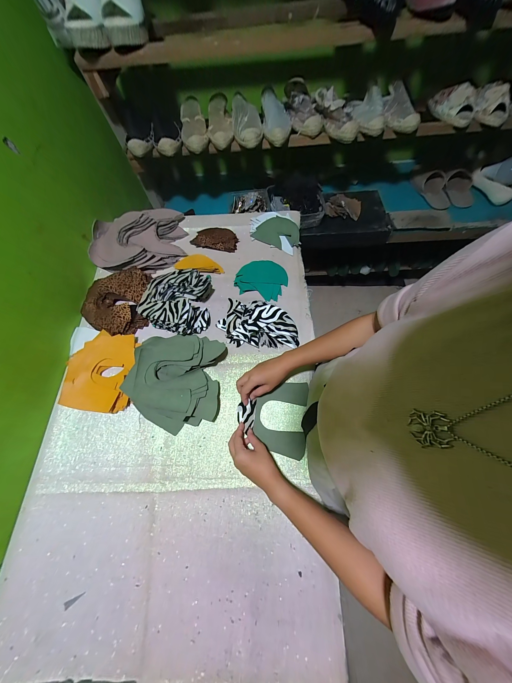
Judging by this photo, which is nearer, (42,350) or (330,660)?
(330,660)

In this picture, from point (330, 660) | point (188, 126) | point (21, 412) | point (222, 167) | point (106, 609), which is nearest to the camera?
point (330, 660)

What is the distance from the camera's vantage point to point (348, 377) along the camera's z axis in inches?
10.17

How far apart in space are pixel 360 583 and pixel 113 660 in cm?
43.4

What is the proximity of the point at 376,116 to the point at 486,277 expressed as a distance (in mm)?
786

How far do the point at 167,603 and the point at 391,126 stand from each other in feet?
4.14

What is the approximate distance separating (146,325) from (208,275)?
0.22 metres

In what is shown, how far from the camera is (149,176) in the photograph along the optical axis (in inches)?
31.46

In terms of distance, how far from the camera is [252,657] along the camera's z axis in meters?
0.35

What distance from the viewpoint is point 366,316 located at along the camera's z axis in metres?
0.41

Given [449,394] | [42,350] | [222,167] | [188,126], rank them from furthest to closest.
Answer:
[222,167] > [188,126] > [42,350] > [449,394]

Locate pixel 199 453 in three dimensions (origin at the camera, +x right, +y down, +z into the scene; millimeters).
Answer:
(-122, 239, 468)

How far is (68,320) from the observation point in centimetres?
56.7

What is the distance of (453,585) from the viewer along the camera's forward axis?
0.13m

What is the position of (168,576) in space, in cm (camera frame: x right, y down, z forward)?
(-15.8, 42.3, 39.2)

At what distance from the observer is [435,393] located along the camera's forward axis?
0.601 feet

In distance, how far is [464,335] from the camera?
0.17 meters

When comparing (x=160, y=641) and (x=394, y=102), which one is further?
(x=394, y=102)

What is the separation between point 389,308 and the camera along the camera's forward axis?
0.34 metres

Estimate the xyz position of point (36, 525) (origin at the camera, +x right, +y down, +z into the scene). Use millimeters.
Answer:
(-430, 361, 427)

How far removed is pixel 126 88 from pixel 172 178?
376 mm

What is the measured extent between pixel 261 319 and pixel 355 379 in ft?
1.02

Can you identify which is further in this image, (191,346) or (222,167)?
(222,167)
